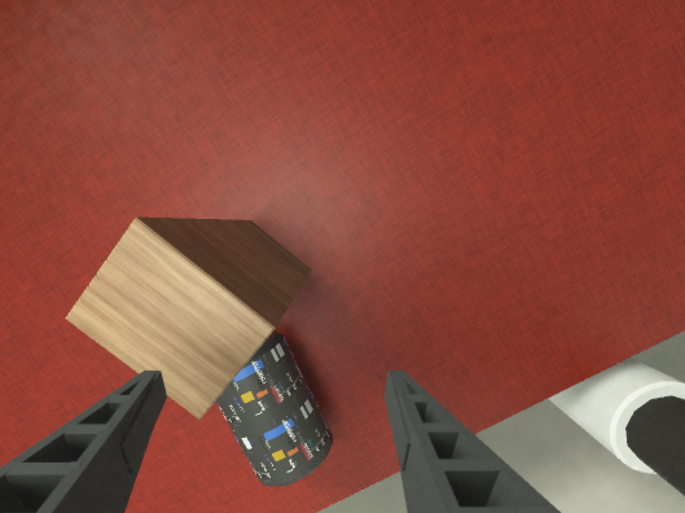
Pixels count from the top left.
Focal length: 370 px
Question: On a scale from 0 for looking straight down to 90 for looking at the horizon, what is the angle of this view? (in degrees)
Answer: 5 degrees

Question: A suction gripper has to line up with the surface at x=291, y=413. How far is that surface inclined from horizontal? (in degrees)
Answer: 41 degrees

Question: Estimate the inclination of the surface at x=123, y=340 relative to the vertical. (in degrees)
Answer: 90 degrees

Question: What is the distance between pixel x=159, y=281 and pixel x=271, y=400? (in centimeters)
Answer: 16.7 cm

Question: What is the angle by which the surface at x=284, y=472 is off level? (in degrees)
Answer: 1 degree

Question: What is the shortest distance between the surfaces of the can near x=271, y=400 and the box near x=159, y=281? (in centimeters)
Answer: 1.1 cm

